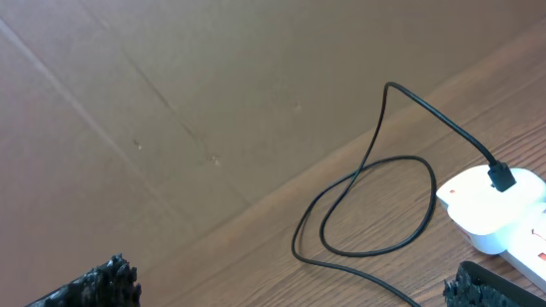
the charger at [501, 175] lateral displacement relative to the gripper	right 6 inches
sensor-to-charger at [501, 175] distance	9 inches
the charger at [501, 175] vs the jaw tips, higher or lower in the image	higher
